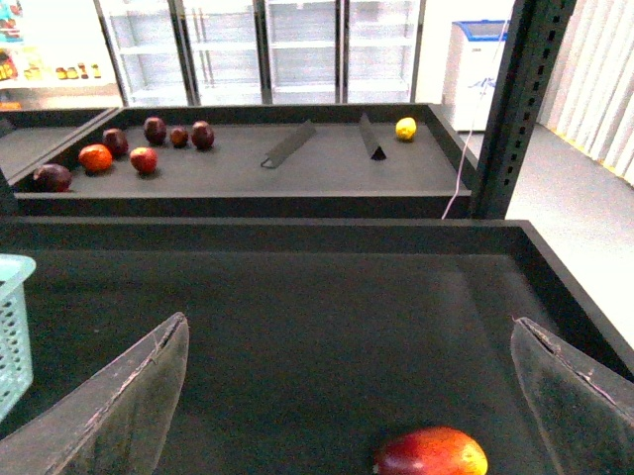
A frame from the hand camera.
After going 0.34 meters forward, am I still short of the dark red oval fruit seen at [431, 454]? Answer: no
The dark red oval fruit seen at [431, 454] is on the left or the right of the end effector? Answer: Right, judging by the image.
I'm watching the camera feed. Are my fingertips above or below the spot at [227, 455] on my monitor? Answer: In the image, the fingertips are above the spot at [227, 455].
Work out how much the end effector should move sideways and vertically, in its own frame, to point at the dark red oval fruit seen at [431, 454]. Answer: The gripper should go 0.106 meters right and 0.313 meters down.
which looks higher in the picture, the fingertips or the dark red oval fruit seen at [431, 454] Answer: The fingertips are higher in the picture.
